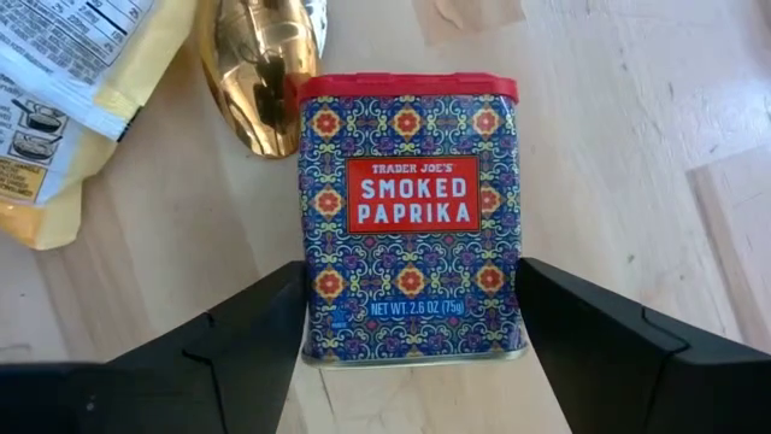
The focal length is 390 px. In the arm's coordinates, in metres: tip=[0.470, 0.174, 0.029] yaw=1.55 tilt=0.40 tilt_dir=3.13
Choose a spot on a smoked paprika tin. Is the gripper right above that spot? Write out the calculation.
Smoked paprika tin: pixel (410, 229)
Where the gripper would land: (422, 281)
Error right in the picture ≈ -0.004 m
Error up in the picture ≈ 0.015 m
Picture right, in the arm's axes = (cos(yaw), sin(yaw)) = (cos(1.55), sin(1.55)) = (0.021, 1.000)
Picture up, in the arm's axes = (-sin(yaw), cos(yaw)) = (-1.000, 0.021)
Move = error right · picture right + error up · picture up = -0.004 · (0.021, 1.000) + 0.015 · (-1.000, 0.021) = (-0.015, -0.004) m
Goal = tip + move = (0.470, 0.174) + (-0.015, -0.004) = (0.455, 0.170) m
Distance to move = √((-0.015)² + (-0.004)²) = 0.016 m
Lined up (within 0.02 m)? 0.016 < 0.02, so yes
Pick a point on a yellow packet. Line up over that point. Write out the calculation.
Yellow packet: pixel (48, 109)
Where the gripper would land: (422, 281)
Error right in the picture ≈ -0.107 m
Error up in the picture ≈ 0.048 m
Picture right, in the arm's axes = (cos(yaw), sin(yaw)) = (cos(1.55), sin(1.55)) = (0.021, 1.000)
Picture up, in the arm's axes = (-sin(yaw), cos(yaw)) = (-1.000, 0.021)
Move = error right · picture right + error up · picture up = -0.107 · (0.021, 1.000) + 0.048 · (-1.000, 0.021) = (-0.050, -0.106) m
Goal = tip + move = (0.470, 0.174) + (-0.050, -0.106) = (0.420, 0.068) m
Distance to move = √((-0.050)² + (-0.106)²) = 0.117 m
Already lined up (within 0.02 m)? 0.117 ≥ 0.02, so no
